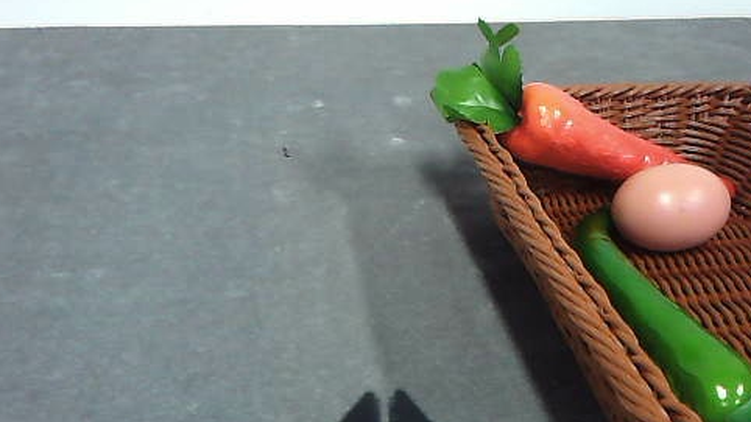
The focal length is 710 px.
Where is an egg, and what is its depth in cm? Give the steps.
Location: (672, 204)
Edge pixels: (611, 207), (729, 207)
Span in pixels = 729 - 611 = 118 px
True span: about 5.6 cm
Distance from the camera = focal length * true span / span in pixels = 710 * 5.6 / 118 = 33.7 cm
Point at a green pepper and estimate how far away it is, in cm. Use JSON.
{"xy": [672, 332], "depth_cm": 26.4}
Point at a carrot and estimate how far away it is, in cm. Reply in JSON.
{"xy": [586, 139], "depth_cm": 37.6}
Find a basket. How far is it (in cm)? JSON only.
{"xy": [609, 380], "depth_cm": 21.7}
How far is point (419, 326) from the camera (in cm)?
33.1
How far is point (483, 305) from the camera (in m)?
0.345
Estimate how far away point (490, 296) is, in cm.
35.2
